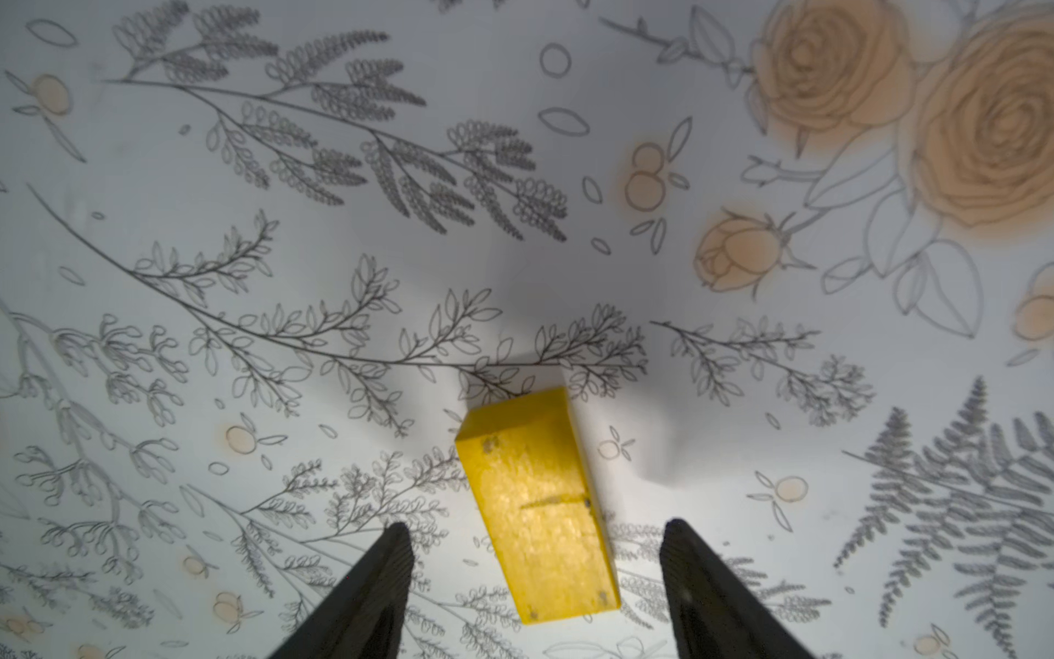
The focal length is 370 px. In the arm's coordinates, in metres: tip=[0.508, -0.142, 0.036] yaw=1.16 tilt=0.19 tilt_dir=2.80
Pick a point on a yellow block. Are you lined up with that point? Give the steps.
Yellow block: pixel (530, 485)
Going straight down, the gripper lands at: (533, 534)
Offset right in the image ≈ -0.001 m
Offset up in the image ≈ 0.015 m
Image right, in the arm's axes = (cos(yaw), sin(yaw)) = (cos(1.16), sin(1.16)) = (0.399, 0.917)
Image up, in the arm's axes = (-sin(yaw), cos(yaw)) = (-0.917, 0.399)
Move = offset right · image right + offset up · image up = -0.001 · (0.399, 0.917) + 0.015 · (-0.917, 0.399) = (-0.014, 0.005) m
Goal = tip + move = (0.508, -0.142) + (-0.014, 0.005) = (0.494, -0.137) m
Length of the move = √((-0.014)² + 0.005²) = 0.015 m
Lined up (within 0.02 m)? 0.015 < 0.02, so yes
